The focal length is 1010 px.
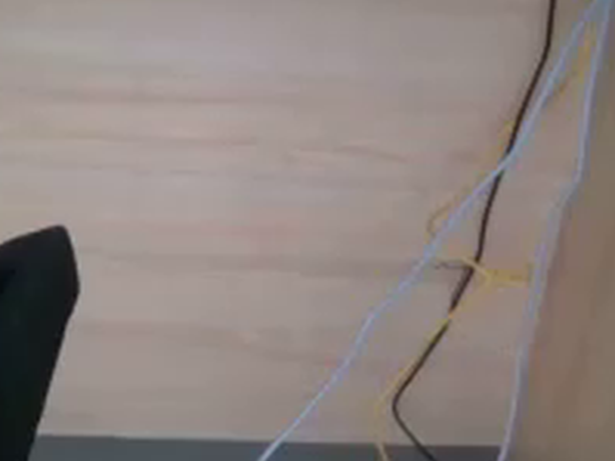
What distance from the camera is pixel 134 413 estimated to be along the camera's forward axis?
126.8 centimetres

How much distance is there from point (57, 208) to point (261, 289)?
219 millimetres

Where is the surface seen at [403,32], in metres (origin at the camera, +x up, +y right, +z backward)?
(0.165, 0.082, -0.888)

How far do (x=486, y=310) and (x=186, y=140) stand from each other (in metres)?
0.360

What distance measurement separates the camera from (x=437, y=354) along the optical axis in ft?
3.765

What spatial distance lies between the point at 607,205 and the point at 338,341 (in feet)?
1.325

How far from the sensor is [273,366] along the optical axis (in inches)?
46.79

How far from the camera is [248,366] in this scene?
119.2cm

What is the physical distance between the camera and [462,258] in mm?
1048

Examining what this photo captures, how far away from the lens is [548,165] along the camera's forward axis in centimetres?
95.1

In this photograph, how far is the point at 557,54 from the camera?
0.871 meters

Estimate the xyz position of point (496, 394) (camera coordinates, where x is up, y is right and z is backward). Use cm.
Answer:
(-19.1, 21.9, -118.6)

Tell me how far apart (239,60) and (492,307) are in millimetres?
380

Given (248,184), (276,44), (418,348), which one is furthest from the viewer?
(418,348)

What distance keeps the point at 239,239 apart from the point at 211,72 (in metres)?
0.198

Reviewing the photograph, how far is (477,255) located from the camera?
1041 millimetres

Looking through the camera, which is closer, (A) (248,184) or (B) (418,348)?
(A) (248,184)

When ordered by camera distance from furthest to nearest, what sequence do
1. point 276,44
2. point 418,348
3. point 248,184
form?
1. point 418,348
2. point 248,184
3. point 276,44

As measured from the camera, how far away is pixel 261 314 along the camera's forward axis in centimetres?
113.2

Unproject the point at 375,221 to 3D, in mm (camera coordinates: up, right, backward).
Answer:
(7, 69, -1030)

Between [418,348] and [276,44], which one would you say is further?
[418,348]

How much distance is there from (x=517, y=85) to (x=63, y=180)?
0.440 m

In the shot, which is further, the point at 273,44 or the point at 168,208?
the point at 168,208
